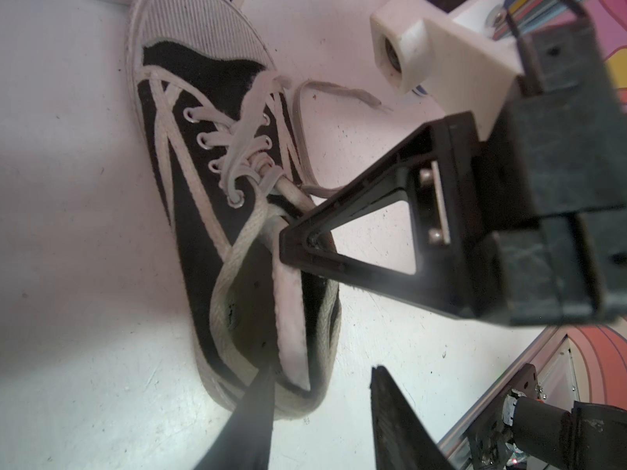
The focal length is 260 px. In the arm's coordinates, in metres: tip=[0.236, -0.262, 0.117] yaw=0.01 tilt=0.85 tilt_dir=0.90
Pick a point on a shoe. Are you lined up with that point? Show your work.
Shoe: pixel (205, 82)
Going straight down, the gripper lands at: (291, 365)
Error right in the picture ≈ -0.034 m
Error up in the picture ≈ 0.136 m
Picture right, in the arm's axes = (cos(yaw), sin(yaw)) = (cos(0.01), sin(0.01)) = (1.000, 0.010)
Picture up, in the arm's axes = (-sin(yaw), cos(yaw)) = (-0.010, 1.000)
Move = error right * picture right + error up * picture up = -0.034 * (1.000, 0.010) + 0.136 * (-0.010, 1.000) = (-0.035, 0.136) m
Target = tip + move = (0.236, -0.262) + (-0.035, 0.136) = (0.201, -0.126) m
Distance to move = sqrt((-0.035)^2 + 0.136^2) = 0.140 m
Lined up (within 0.02 m)? 0.140 >= 0.02, so no
